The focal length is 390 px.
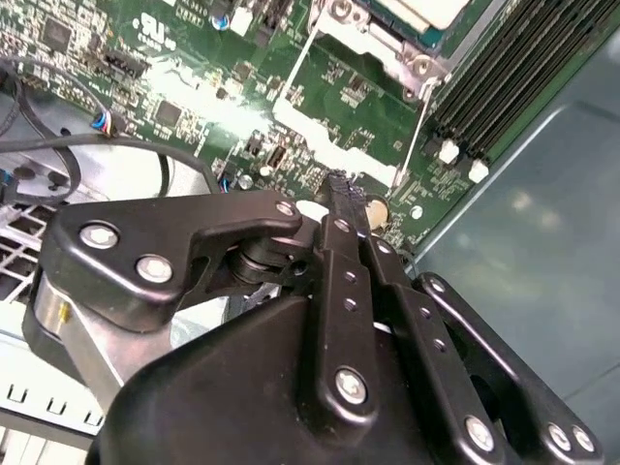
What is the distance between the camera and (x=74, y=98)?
0.19 metres

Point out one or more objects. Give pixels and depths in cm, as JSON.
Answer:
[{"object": "socket", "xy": [373, 45], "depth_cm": 17.4}]

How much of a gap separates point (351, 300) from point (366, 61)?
14.0 cm

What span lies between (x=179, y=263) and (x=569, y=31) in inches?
7.96

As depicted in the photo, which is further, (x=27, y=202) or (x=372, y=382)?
(x=27, y=202)

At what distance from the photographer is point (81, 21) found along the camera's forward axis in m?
0.17

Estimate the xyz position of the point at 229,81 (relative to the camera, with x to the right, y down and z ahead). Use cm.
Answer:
(-3.9, -7.3, 18.9)

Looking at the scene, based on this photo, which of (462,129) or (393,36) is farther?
(462,129)

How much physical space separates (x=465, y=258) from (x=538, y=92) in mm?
90

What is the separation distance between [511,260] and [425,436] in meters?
0.13

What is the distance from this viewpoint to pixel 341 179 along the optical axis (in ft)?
0.55

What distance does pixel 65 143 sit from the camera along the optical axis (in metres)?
0.19

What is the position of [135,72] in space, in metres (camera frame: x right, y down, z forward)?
(-0.085, -0.078, 0.187)

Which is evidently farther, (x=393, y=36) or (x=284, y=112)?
(x=393, y=36)

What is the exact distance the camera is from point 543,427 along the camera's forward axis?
8.1cm

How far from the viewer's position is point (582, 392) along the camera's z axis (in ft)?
0.40

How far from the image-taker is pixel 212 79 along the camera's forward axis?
0.617 ft

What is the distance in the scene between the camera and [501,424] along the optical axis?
0.09 meters
